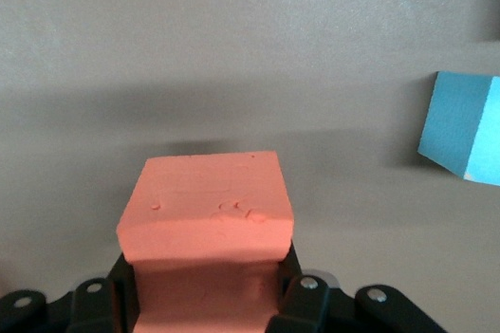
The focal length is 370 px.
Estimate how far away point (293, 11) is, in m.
0.25
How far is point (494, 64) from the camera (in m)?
0.24
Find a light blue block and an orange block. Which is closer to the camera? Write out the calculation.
Light blue block: at (478, 135), depth ~ 19.7 cm
Orange block: at (205, 228), depth ~ 12.5 cm
Compare the depths: 12.5 < 19.7
Closer to the camera: orange block
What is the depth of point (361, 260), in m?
0.27
